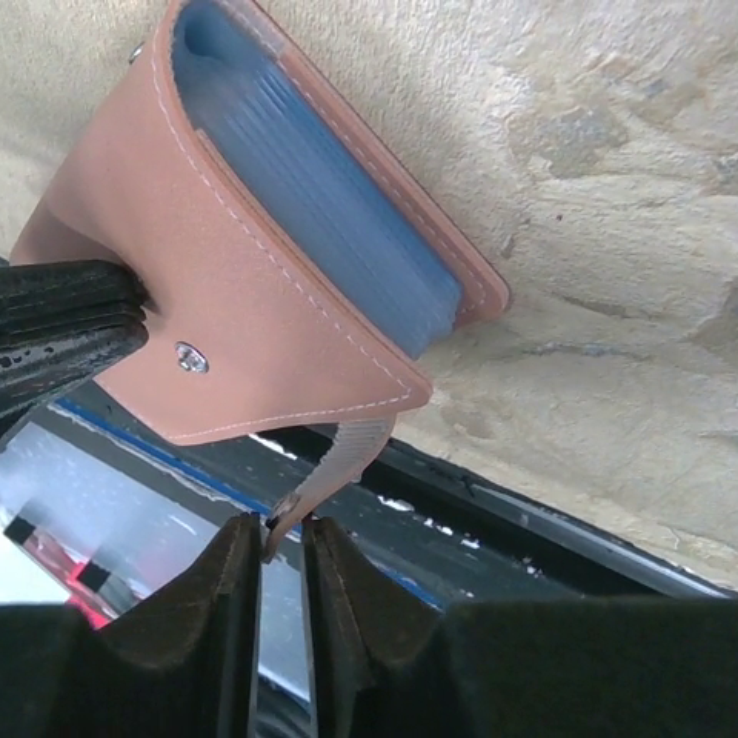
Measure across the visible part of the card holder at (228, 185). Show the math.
Physical span ≈ 7.2 cm
Edge pixels: (95, 111), (396, 412)
Span in pixels = √((396 - 95)² + (412 - 111)²) = 426 px
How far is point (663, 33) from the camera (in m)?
0.076
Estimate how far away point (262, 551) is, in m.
0.135
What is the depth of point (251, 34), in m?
0.102
